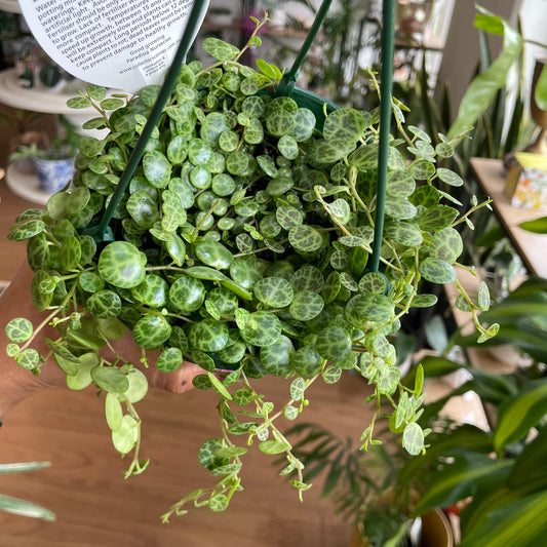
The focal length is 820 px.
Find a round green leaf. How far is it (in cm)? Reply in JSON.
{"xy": [369, 309], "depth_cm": 31.4}
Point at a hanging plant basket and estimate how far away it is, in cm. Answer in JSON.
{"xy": [237, 255], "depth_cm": 33.6}
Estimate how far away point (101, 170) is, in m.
0.328
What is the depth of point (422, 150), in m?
0.339
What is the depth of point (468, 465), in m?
0.470
